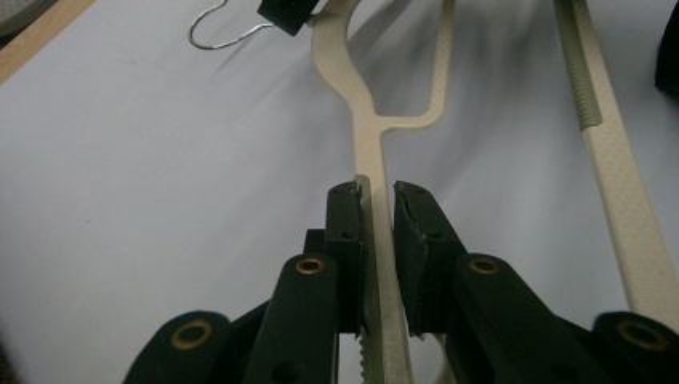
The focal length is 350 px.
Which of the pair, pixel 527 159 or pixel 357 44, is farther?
pixel 357 44

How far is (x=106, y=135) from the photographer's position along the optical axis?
0.787 feet

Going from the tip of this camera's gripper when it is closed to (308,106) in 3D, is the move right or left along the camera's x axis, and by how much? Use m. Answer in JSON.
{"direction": "left", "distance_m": 0.029}

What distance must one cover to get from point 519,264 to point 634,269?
0.232 ft

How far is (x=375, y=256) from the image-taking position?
0.09 meters

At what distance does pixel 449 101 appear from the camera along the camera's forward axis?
0.19 meters

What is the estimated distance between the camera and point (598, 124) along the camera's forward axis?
9.6 cm

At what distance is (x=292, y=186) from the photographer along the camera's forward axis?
191 millimetres

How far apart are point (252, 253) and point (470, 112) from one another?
13.7 centimetres

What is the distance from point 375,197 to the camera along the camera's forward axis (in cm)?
10.0

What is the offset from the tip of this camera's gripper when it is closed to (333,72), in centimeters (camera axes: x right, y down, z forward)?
(-1.2, -5.7, 3.0)

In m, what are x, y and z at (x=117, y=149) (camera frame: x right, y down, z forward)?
(-0.149, -0.029, 0.232)

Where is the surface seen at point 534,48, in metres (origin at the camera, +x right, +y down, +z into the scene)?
(0.107, -0.079, 0.189)

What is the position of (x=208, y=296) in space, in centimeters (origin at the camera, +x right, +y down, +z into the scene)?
(-6.7, 5.4, 17.8)

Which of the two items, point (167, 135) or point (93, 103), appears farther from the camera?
point (93, 103)

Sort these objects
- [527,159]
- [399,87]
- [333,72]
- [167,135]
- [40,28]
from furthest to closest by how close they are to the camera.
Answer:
[40,28], [167,135], [399,87], [527,159], [333,72]

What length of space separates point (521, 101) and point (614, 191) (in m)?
0.10

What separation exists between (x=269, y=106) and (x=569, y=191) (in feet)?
0.55

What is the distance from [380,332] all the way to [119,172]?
0.21 meters

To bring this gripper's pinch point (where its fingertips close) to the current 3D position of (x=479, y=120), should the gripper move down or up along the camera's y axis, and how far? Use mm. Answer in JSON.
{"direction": "up", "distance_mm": 45}

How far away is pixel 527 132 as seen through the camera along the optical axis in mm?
173

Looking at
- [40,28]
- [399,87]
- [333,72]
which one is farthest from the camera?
[40,28]

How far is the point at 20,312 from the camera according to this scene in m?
0.20

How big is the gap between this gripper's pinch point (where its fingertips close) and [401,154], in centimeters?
7.9

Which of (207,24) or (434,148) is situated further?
(207,24)

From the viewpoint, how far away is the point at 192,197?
0.668 feet

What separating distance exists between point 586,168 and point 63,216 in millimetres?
299
